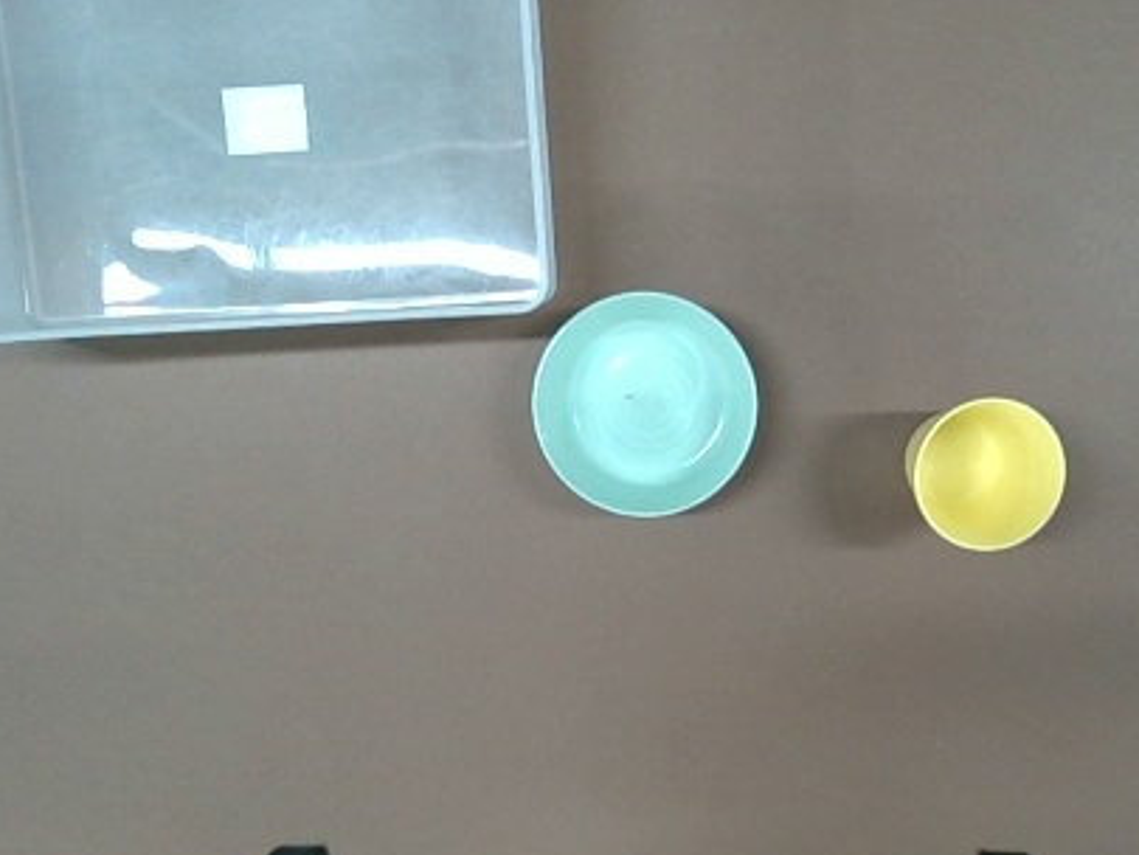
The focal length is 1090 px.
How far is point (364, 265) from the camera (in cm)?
61.1
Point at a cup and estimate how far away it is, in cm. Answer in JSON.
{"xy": [988, 462], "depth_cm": 58.5}
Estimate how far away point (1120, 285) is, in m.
0.617
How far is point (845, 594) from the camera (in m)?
0.640
